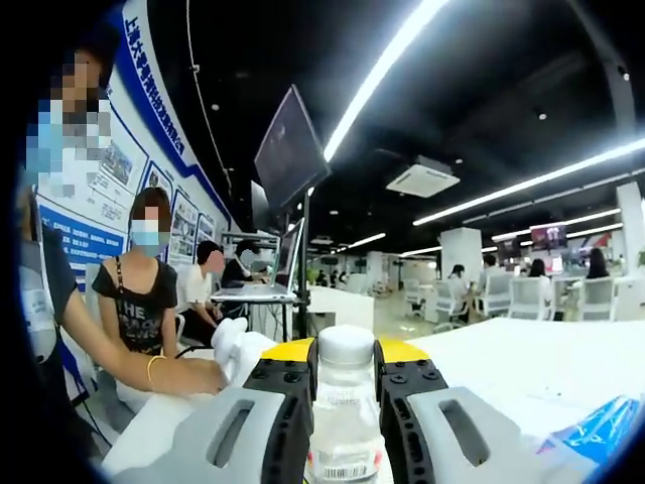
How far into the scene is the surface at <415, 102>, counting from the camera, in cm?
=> 195.4 centimetres
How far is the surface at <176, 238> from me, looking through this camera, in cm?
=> 220.0 centimetres
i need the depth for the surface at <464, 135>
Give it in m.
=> 2.319 metres
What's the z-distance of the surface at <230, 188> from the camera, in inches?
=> 166.9 inches
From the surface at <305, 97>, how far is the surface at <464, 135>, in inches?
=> 83.3 inches
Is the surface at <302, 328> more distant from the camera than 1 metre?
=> no
